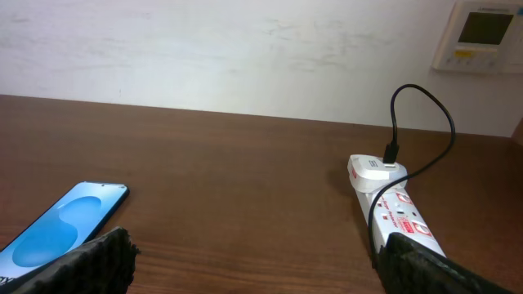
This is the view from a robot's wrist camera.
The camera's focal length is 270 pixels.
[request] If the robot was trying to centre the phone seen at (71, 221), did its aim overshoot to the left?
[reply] no
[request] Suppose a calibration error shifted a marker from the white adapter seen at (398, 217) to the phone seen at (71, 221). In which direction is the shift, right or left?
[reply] left
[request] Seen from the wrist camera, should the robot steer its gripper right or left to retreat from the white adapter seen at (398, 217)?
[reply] left
